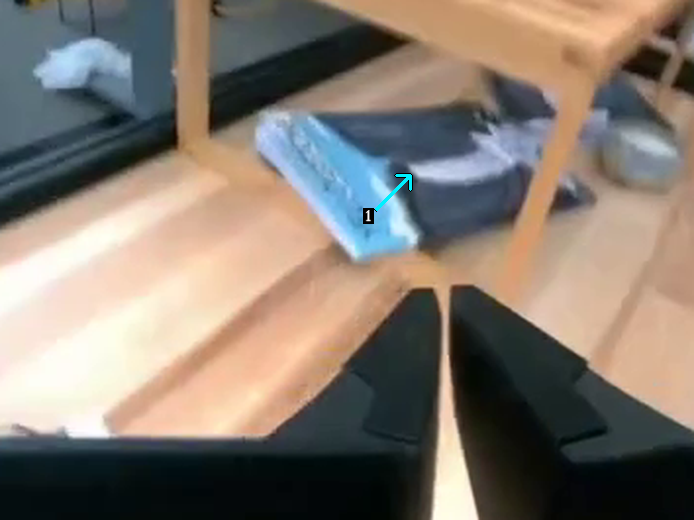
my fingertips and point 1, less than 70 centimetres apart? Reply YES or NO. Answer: YES.
